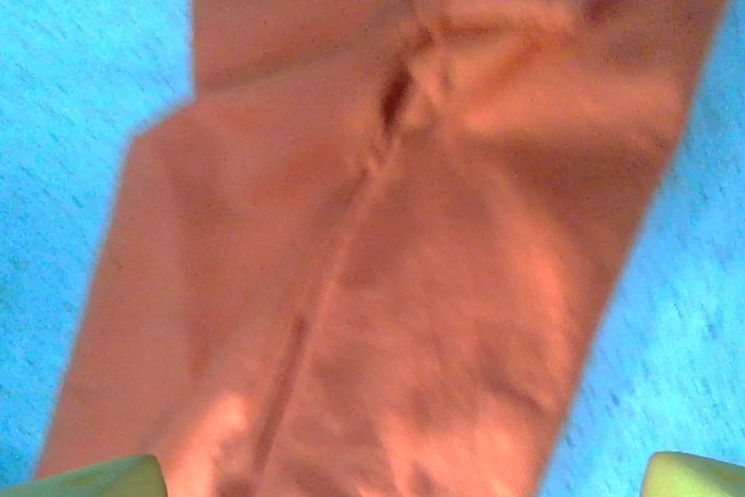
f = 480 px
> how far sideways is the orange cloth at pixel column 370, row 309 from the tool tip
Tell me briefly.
From here, 0.5 inches to the left.
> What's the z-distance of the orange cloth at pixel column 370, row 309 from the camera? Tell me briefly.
Looks like 8.1 inches.
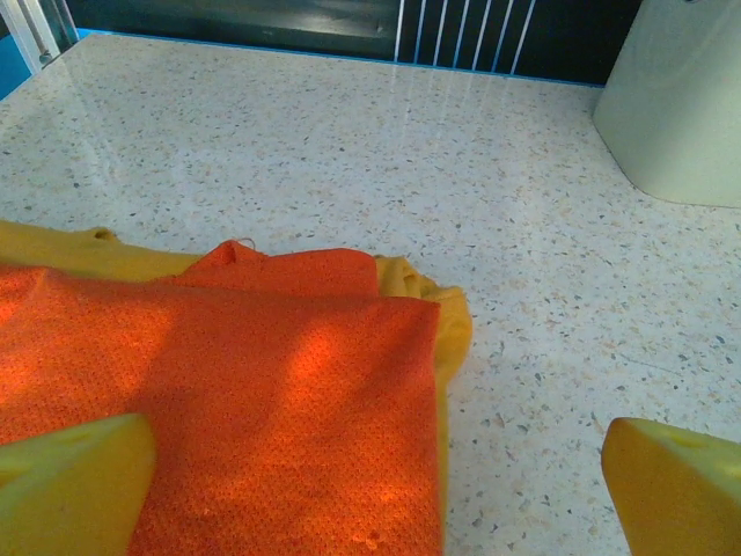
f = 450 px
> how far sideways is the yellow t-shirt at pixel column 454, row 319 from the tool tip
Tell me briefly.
From here, 1.2 inches to the right.
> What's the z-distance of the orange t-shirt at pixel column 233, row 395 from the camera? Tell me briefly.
Looks like 4.6 inches.
